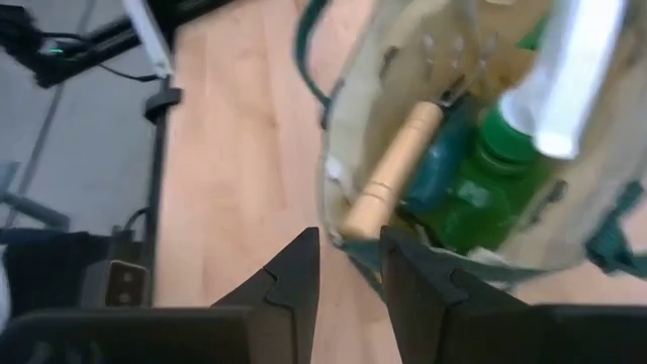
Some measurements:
Prompt: Would sliding the green bottle seen at [503, 171] a little leftward in the image bring it nearer to the tool handle?
Response: yes

Prompt: Using only one horizontal arrow key, which one, right or left, walks a crosshair from the tool handle onto the green bottle seen at [503, 171]?
Response: right

